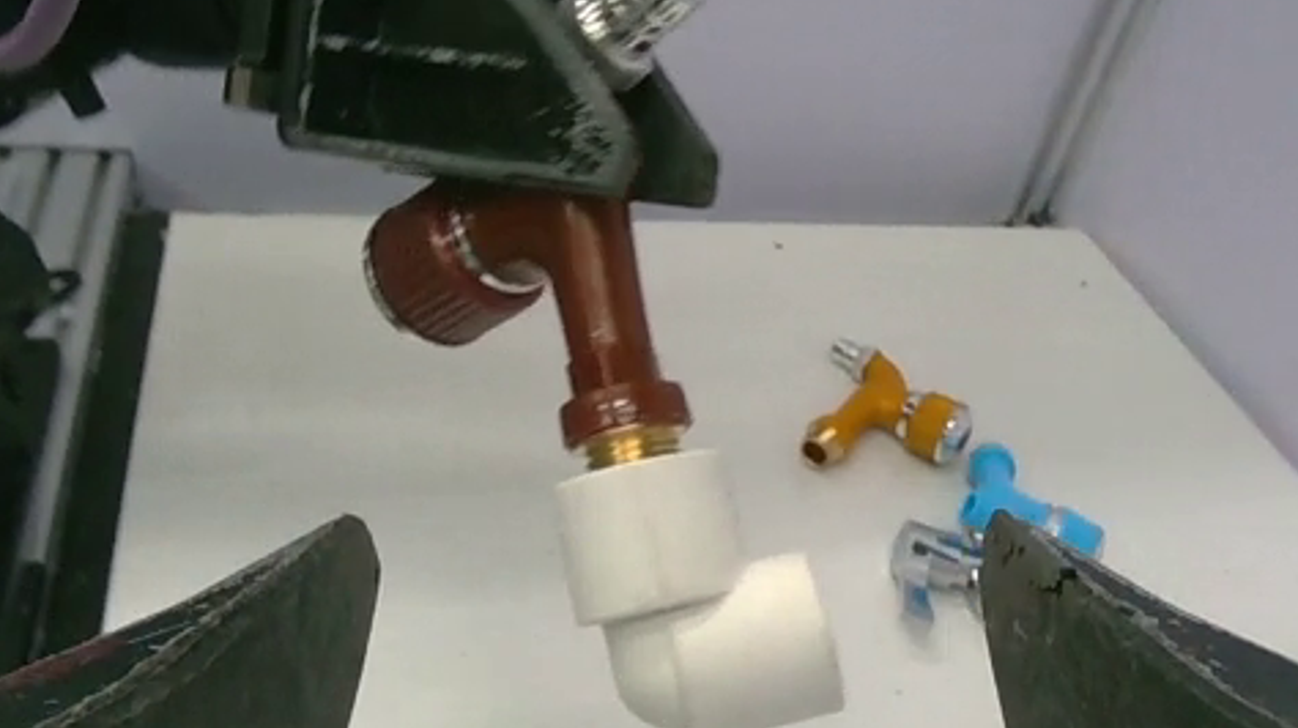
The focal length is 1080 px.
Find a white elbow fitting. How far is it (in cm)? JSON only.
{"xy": [721, 641], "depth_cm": 20.7}
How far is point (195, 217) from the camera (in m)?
0.689
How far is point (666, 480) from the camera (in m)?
0.211
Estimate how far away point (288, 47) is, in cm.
23.9
